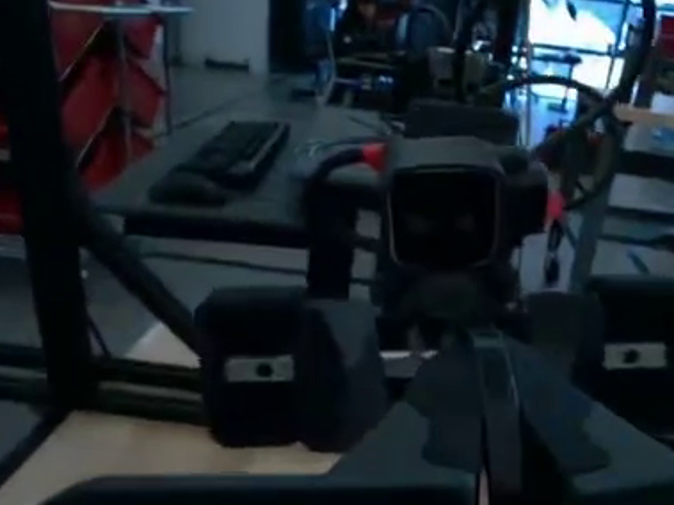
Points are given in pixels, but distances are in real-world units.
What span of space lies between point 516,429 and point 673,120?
223.1 cm

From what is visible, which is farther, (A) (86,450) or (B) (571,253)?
(B) (571,253)

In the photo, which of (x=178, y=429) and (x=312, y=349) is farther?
(x=178, y=429)

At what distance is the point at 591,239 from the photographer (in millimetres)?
2202

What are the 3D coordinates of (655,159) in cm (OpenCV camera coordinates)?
(142.4, -42.1, 240.6)

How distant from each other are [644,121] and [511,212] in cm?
202.9

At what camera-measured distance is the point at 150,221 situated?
930 millimetres

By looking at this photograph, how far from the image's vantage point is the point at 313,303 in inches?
9.07

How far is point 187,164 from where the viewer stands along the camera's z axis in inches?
40.88

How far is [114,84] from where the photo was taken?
2.31 metres

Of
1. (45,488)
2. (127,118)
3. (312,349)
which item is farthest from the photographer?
(127,118)

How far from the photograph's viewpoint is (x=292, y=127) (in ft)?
4.53

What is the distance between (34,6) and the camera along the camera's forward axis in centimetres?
49.6

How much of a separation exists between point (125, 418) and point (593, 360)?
0.55 m

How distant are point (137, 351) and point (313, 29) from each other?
455.3 cm

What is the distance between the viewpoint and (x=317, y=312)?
0.736 feet

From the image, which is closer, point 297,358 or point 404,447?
point 404,447

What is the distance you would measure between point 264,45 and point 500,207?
5.04 metres

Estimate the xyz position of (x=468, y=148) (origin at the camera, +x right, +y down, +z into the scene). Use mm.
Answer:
(54, -43, 231)

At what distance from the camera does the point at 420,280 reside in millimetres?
234

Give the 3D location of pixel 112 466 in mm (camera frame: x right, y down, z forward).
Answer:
(-210, 204, 584)

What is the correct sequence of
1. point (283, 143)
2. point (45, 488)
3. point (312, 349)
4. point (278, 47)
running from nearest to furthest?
point (312, 349), point (45, 488), point (283, 143), point (278, 47)

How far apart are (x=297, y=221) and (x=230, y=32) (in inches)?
172.99
